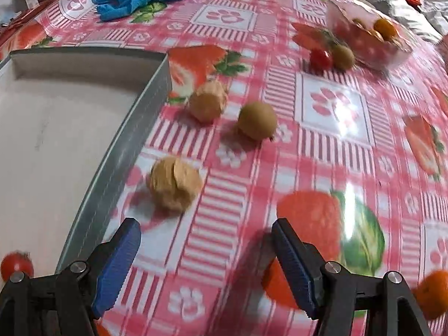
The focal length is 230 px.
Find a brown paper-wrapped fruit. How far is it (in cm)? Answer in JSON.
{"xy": [173, 183], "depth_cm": 11.1}
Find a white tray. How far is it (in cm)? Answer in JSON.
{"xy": [15, 170], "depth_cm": 13.4}
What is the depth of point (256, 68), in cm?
19.1
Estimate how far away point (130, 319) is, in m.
0.097
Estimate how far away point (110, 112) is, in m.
0.159
